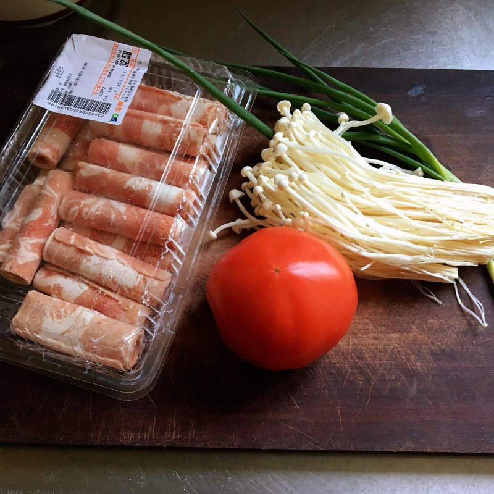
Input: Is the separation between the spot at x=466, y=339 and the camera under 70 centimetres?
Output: Yes
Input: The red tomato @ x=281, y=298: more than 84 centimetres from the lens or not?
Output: No
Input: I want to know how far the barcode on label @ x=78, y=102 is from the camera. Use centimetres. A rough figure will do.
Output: 46 centimetres
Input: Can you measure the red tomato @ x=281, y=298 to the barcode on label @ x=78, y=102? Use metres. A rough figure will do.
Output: 0.19 metres
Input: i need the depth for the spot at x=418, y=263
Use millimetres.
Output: 447 millimetres
